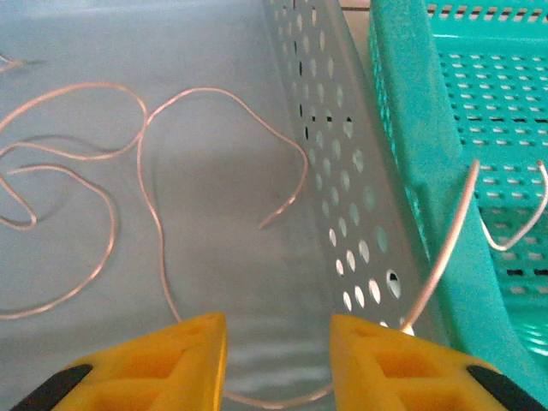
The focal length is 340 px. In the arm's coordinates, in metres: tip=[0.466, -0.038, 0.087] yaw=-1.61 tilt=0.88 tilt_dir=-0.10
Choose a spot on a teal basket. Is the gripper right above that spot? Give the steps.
Teal basket: pixel (461, 68)
Going straight down, the gripper lands at: (264, 341)
Offset right in the image ≈ 0.133 m
Offset up in the image ≈ 0.176 m
Image right, in the arm's axes = (cos(yaw), sin(yaw)) = (cos(-1.61), sin(-1.61)) = (-0.039, -0.999)
Image up, in the arm's axes = (-sin(yaw), cos(yaw)) = (0.999, -0.039)
Move = offset right · image right + offset up · image up = 0.133 · (-0.039, -0.999) + 0.176 · (0.999, -0.039) = (0.171, -0.140) m
Target = tip + move = (0.466, -0.038) + (0.171, -0.140) = (0.637, -0.178) m
Distance to move = √(0.171² + (-0.140)²) = 0.221 m
Lined up (within 0.02 m)? 0.221 ≥ 0.02, so no
